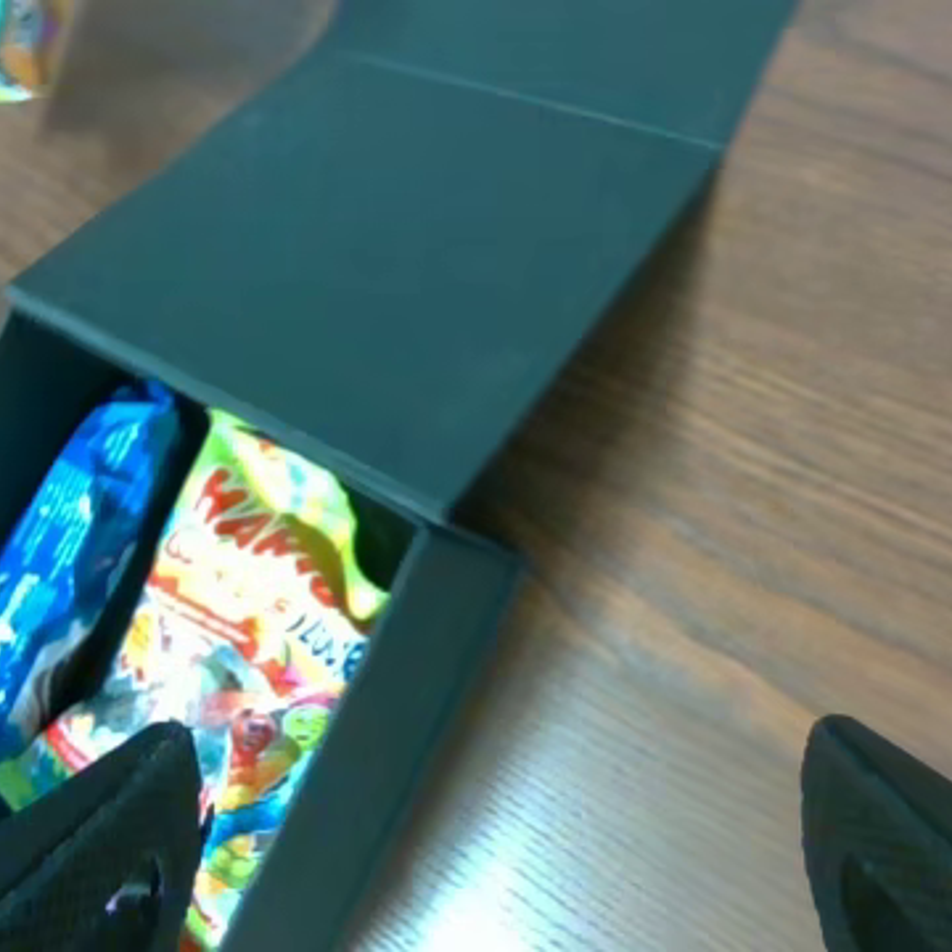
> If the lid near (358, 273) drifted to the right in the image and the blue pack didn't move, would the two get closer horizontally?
No.
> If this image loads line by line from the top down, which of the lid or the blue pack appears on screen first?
The lid.
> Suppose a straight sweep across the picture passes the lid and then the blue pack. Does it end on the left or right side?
Left.
